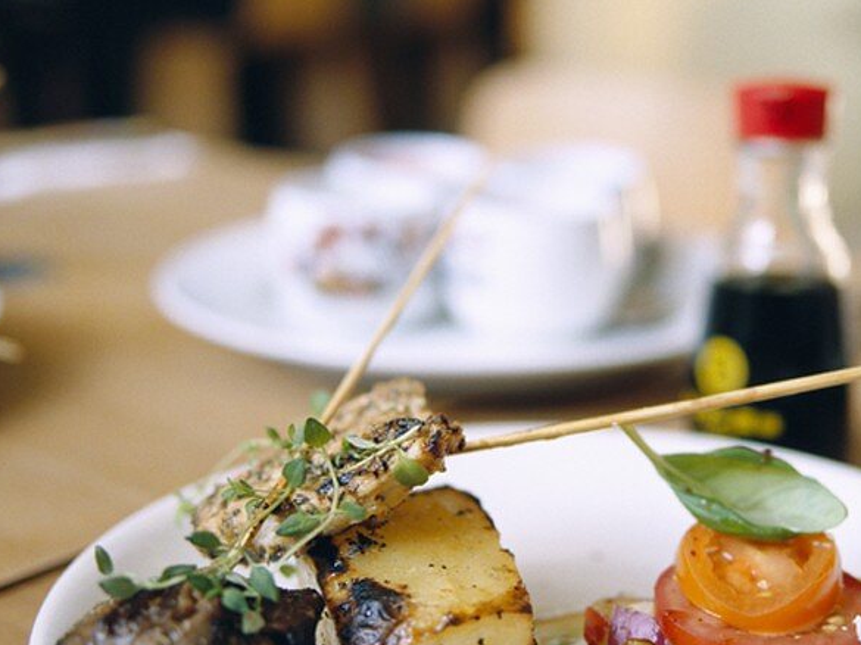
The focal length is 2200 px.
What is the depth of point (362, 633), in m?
0.548
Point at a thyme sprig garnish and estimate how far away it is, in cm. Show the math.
Pixel: (296, 532)
Opposite edges: (118, 600), (402, 435)
Size in the image = √((402 − 118)² + (600 − 435)²) = 328 px
Real size ≈ 8.5 cm
Depth = focal length × real size / size in the image = 2200 × 8.5 / 328 = 57.0 cm
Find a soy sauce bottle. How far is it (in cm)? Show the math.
Pixel: (777, 277)
Opposite edges: (777, 442), (782, 83)
Size in the image = √((782 − 777)² + (442 − 83)²) = 359 px
Real size ≈ 12.0 cm
Depth = focal length × real size / size in the image = 2200 × 12.0 / 359 = 73.5 cm
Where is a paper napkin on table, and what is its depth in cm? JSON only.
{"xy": [41, 167], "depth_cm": 132.8}
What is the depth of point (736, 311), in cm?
73.9
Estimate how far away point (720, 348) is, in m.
0.745
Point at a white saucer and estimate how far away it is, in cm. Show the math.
Pixel: (443, 348)
Opposite edges: (156, 305), (701, 339)
Size in the image = √((701 − 156)² + (339 − 305)²) = 546 px
Real size ≈ 21.2 cm
Depth = focal length × real size / size in the image = 2200 × 21.2 / 546 = 85.4 cm
